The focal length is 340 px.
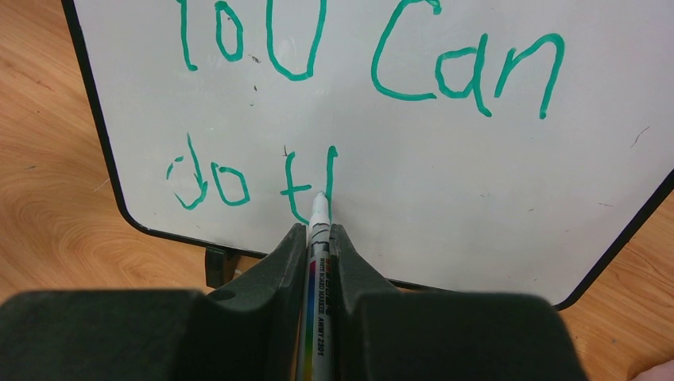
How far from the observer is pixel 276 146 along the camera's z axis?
0.646ft

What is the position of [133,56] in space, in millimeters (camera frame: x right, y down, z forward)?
(-106, -69, 177)

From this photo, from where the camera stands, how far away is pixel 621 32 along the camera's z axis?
0.143 metres

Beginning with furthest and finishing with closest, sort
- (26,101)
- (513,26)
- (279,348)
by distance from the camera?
(26,101) → (513,26) → (279,348)

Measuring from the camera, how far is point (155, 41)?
0.172m

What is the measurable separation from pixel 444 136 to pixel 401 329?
0.534 feet

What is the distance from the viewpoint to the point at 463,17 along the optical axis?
0.487 ft

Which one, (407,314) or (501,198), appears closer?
(407,314)

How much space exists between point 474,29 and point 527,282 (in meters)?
0.167

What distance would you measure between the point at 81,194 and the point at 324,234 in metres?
0.233

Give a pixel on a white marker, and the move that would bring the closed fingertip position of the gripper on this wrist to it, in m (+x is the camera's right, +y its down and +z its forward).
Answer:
(319, 253), offset (0.000, 0.005, -0.023)

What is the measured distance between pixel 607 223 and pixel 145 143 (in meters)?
0.277

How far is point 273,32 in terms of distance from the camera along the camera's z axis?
0.535 ft

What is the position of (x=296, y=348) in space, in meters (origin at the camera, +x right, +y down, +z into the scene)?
(-0.011, 0.045, 0.097)

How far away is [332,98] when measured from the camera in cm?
17.7

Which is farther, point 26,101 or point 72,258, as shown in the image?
point 26,101

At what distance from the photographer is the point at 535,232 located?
20.5cm

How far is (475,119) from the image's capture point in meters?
0.173
